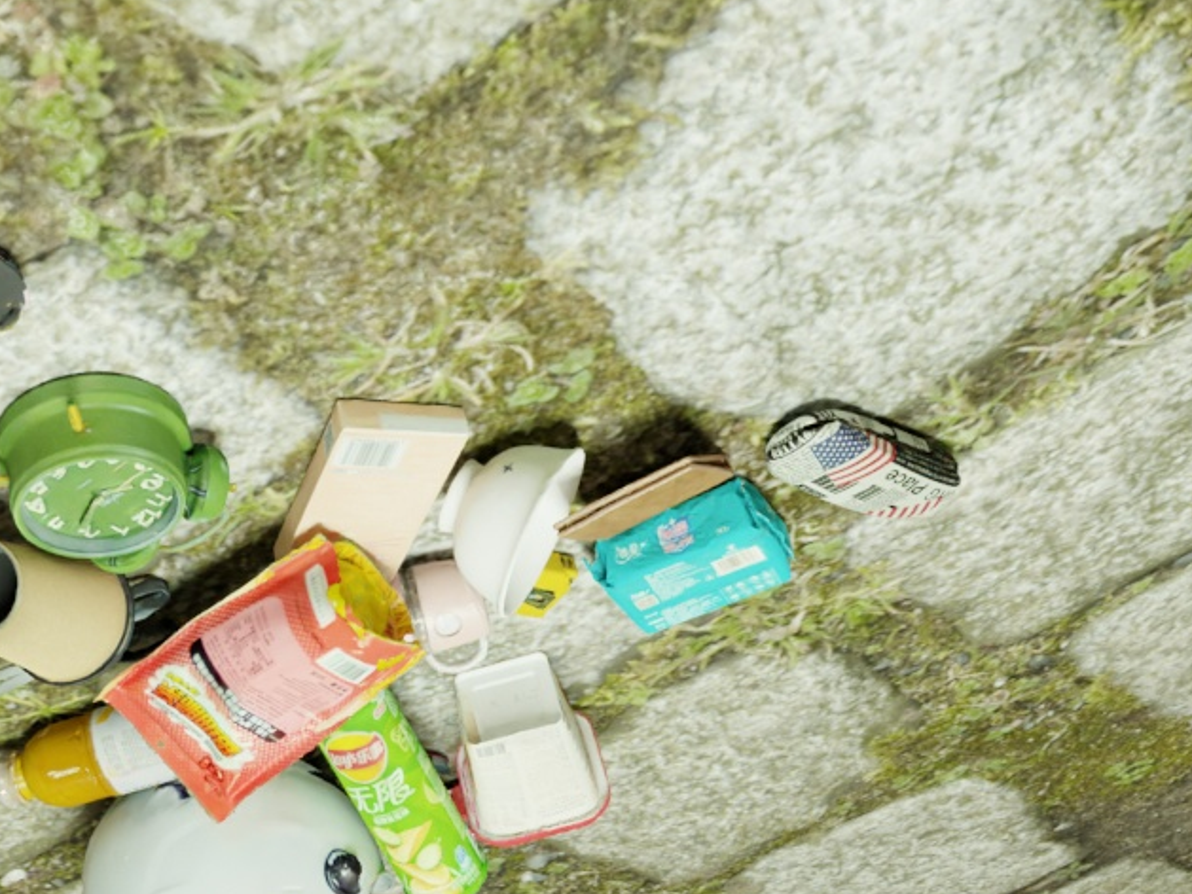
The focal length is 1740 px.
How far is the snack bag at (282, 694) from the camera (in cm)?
115.6
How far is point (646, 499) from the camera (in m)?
1.13
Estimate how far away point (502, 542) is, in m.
1.08
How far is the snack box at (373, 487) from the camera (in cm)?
111.6
